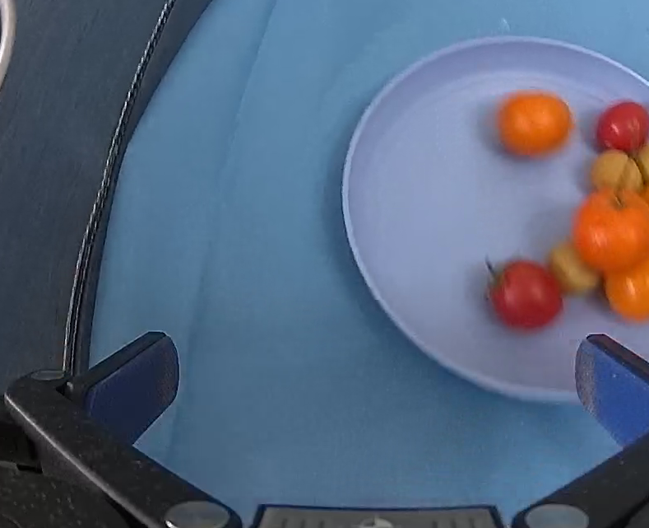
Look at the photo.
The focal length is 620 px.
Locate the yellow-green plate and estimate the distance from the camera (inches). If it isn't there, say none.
none
Give a pixel on a pale lilac plate, and its distance along the optical axis in inches. If it isn't there, say none.
(422, 185), 12 inches
